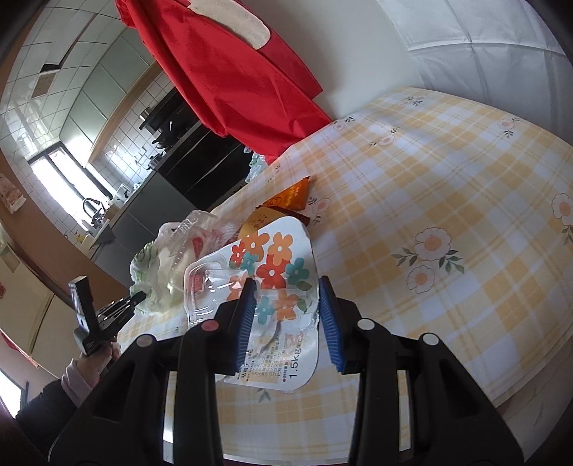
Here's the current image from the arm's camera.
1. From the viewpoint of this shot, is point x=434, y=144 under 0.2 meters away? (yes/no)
No
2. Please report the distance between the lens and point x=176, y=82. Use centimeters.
40.9 centimeters
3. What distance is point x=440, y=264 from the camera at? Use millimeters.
162 millimeters
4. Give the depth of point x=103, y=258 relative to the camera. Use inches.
47.5 inches
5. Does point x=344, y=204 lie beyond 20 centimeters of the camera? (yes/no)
Yes
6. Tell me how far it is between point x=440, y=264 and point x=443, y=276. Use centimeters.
1.3 centimeters
